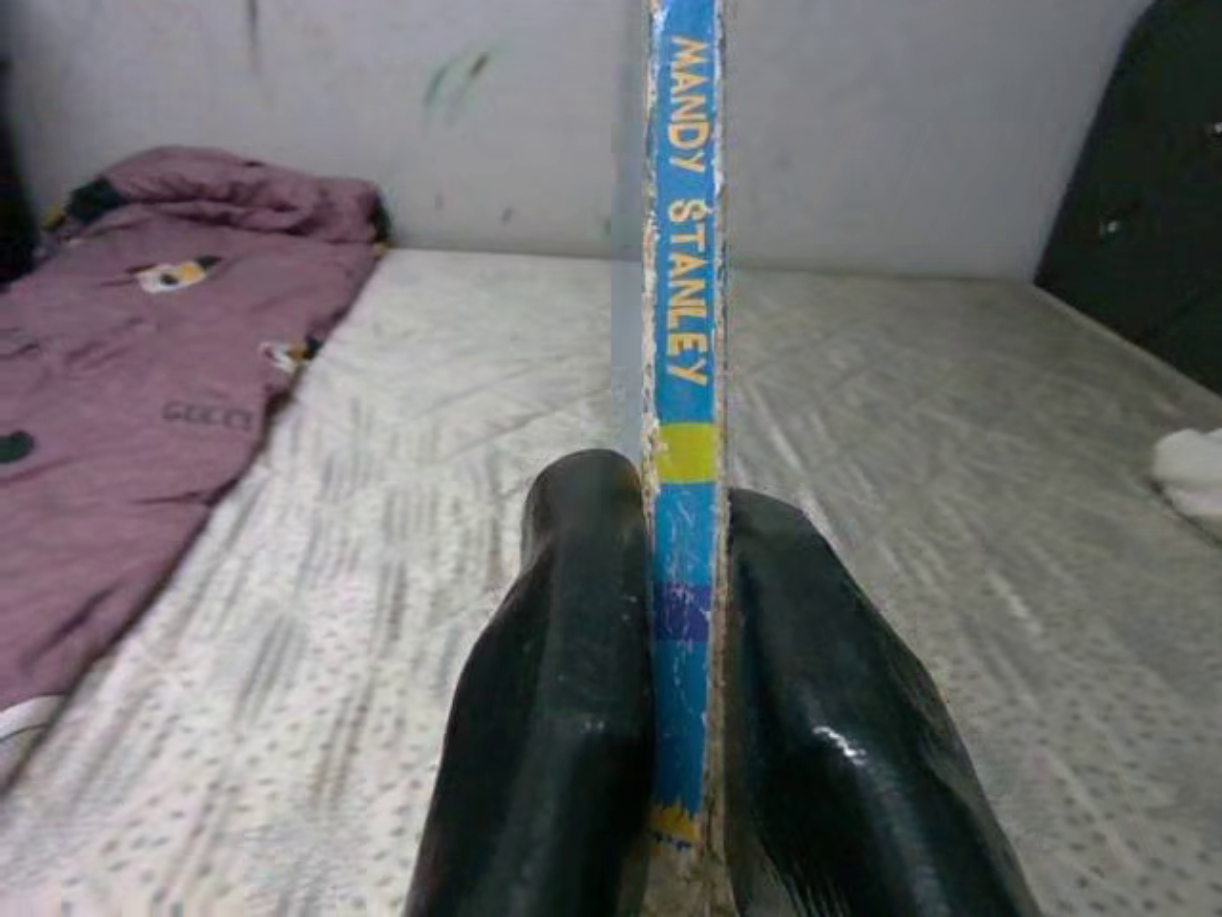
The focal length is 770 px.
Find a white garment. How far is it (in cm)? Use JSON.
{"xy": [1186, 472], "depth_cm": 82.9}
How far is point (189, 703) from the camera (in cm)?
52.4
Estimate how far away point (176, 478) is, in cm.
71.7
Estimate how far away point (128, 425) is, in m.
0.781
